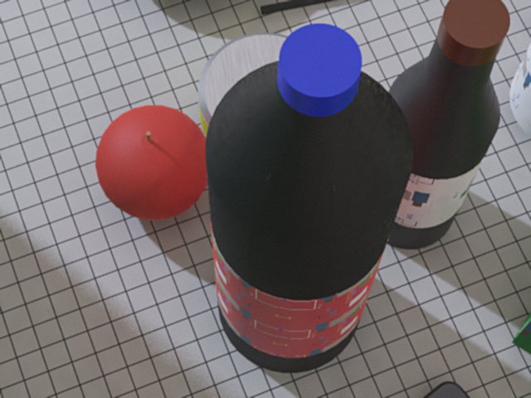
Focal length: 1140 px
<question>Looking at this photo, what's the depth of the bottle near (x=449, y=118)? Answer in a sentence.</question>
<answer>Looking through the camera, the bottle near (x=449, y=118) is about 55.7 centimeters away.</answer>
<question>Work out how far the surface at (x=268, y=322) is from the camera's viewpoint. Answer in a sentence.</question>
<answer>Along the camera's viewing axis, the surface at (x=268, y=322) is 58.2 centimeters out.</answer>
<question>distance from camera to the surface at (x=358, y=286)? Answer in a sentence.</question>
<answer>In camera coordinates, the surface at (x=358, y=286) has a depth of 54.9 centimeters.</answer>
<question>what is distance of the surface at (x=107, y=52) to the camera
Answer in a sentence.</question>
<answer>The distance from the camera to the surface at (x=107, y=52) is 75.7 centimeters.</answer>
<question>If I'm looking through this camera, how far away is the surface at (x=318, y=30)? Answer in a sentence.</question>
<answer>From where the picture was taken, the surface at (x=318, y=30) is about 41.1 centimeters away.</answer>
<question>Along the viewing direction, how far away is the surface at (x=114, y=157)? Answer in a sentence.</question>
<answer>Along the camera's viewing axis, the surface at (x=114, y=157) is 66.5 centimeters out.</answer>
